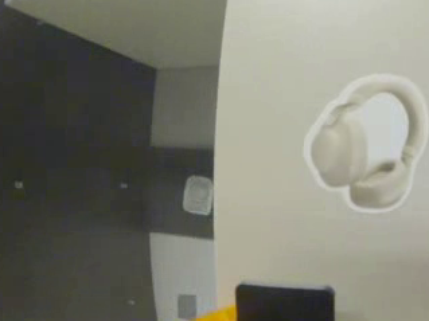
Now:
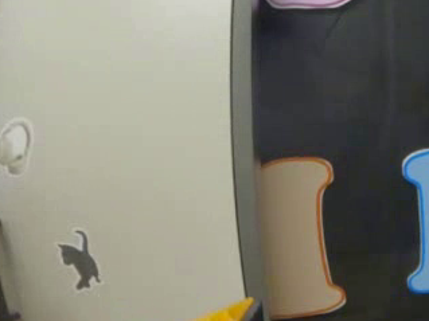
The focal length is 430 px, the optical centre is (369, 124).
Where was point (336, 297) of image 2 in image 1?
out of view
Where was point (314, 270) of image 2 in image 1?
out of view
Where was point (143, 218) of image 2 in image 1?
out of view
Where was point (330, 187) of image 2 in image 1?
out of view
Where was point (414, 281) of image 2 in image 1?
out of view
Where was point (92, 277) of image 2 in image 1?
out of view
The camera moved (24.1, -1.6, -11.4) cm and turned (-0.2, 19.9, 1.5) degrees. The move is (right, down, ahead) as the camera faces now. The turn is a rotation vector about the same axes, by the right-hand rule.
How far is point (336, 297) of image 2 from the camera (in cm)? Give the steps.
In image 1: out of view, so can't triangulate
Estimated depth ≈ 73.7 cm
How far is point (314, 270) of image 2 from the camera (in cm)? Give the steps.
In image 1: out of view, so can't triangulate
Estimated depth ≈ 73.0 cm
